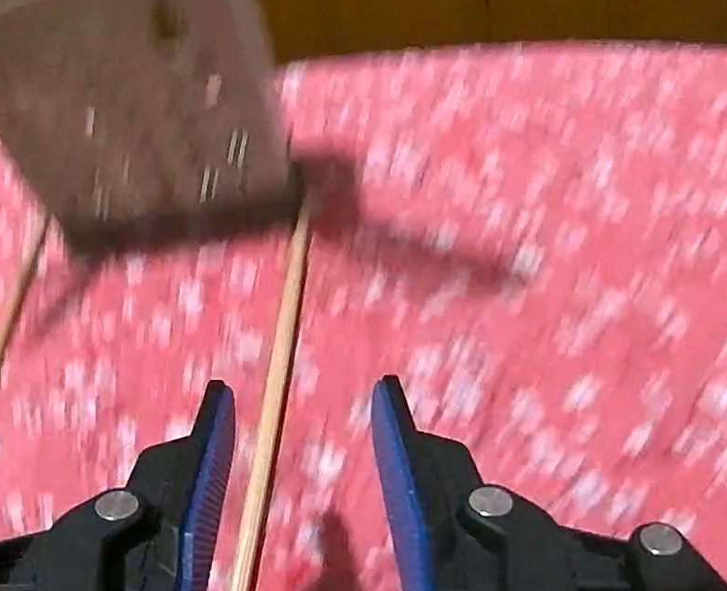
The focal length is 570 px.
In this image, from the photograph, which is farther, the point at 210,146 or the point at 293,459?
the point at 210,146

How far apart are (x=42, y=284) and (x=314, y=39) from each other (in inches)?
49.46

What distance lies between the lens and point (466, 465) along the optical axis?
0.10 metres

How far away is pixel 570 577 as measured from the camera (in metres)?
0.07

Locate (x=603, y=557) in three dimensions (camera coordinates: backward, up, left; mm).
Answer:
(-78, -41, -38)

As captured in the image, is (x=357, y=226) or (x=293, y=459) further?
(x=357, y=226)

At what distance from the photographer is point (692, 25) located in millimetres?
1316

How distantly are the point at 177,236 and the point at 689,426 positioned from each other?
0.24 m

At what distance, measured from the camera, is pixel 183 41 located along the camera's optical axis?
187 mm

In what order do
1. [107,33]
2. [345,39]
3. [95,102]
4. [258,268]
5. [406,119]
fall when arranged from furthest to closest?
[345,39] > [406,119] > [258,268] > [95,102] > [107,33]

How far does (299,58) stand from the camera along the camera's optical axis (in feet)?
4.54

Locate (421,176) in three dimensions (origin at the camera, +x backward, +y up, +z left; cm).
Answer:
(-27.8, 5.8, -2.9)

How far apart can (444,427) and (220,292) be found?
0.11m

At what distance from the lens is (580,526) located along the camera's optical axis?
163mm

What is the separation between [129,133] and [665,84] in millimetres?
314

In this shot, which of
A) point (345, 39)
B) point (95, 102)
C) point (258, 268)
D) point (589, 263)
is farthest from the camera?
point (345, 39)

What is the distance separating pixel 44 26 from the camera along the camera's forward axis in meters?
0.17

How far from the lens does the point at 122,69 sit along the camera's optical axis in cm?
19.3

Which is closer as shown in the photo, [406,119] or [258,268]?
[258,268]

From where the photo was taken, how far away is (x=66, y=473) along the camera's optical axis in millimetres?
193

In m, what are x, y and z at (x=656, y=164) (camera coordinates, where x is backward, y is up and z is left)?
(-0.265, 0.064, -0.154)

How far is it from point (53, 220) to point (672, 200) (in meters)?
0.31

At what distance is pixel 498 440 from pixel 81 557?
147 millimetres
